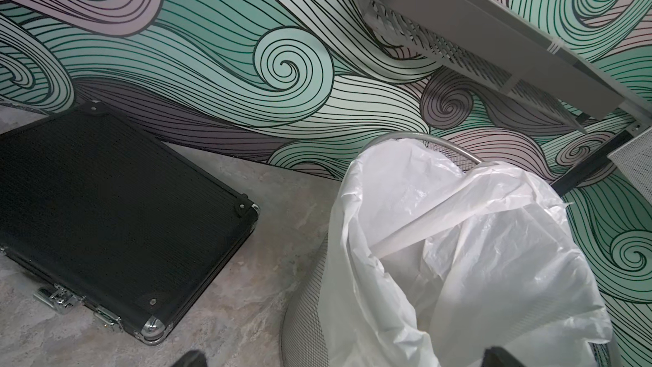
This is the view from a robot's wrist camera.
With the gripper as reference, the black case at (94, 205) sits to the left.
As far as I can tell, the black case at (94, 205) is 33.4 cm from the camera.
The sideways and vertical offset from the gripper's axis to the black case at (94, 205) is 30.1 cm to the left and 6.9 cm down.
